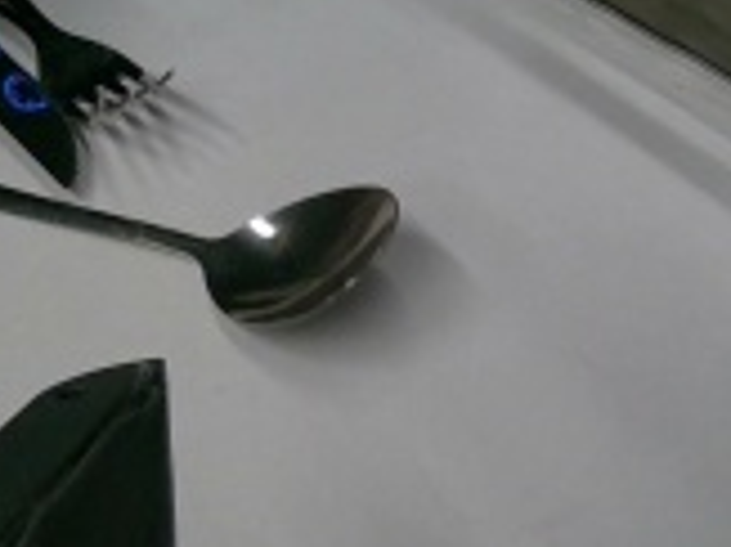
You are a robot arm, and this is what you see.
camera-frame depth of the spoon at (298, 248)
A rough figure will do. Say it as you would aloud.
one hundred ninety-six millimetres

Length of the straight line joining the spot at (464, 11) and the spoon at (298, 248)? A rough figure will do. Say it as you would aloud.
ninety-nine millimetres

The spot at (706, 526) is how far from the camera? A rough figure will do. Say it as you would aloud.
one hundred fifty-three millimetres

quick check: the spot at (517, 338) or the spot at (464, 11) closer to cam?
the spot at (517, 338)

